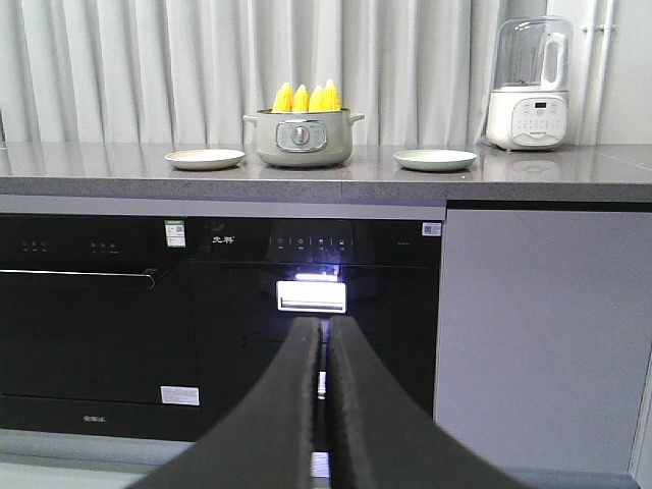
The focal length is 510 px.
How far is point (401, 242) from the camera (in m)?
1.132
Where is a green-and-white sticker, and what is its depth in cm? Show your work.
Location: (176, 231)
Opposite edges: (174, 221), (176, 248)
Apparent span = sqrt((176 - 174)**2 + (248 - 221)**2) = 27 px
Real span ~ 6.6 cm
Distance = focal length * real span / apparent span = 510 * 6.6 / 27 = 124.7 cm
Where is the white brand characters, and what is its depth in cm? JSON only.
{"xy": [223, 239], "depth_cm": 117.9}
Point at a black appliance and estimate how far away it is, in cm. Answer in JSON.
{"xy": [82, 326], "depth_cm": 127.7}
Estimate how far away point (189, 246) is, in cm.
119.2
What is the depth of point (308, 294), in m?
1.196
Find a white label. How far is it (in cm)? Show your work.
Location: (179, 395)
Opposite edges: (161, 396), (199, 396)
Apparent span = 199 - 161 = 38 px
Real span ~ 10.0 cm
Distance = focal length * real span / apparent span = 510 * 10.0 / 38 = 134.2 cm
